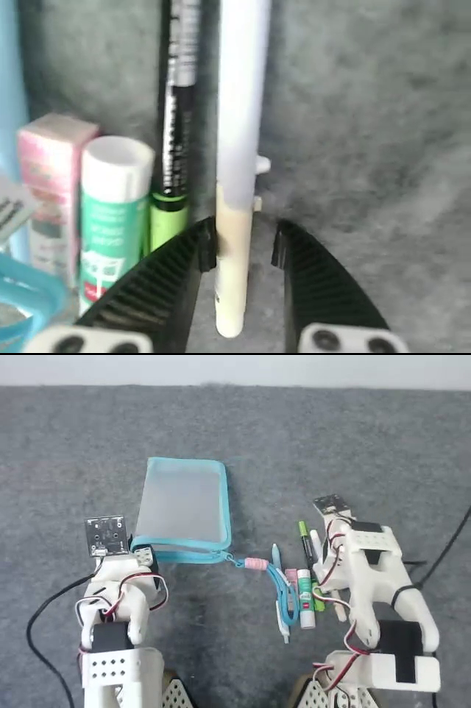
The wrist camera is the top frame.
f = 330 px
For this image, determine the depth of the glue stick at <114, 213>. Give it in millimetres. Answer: 99 millimetres from the camera.
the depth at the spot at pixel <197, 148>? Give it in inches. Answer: Around 4.2 inches.
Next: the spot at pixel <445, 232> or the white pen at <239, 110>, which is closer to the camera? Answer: That would be the white pen at <239, 110>.
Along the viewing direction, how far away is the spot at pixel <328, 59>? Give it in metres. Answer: 0.092 metres or so.
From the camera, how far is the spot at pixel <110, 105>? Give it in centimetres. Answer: Close to 10.2 centimetres.
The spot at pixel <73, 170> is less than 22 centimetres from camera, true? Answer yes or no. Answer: Yes
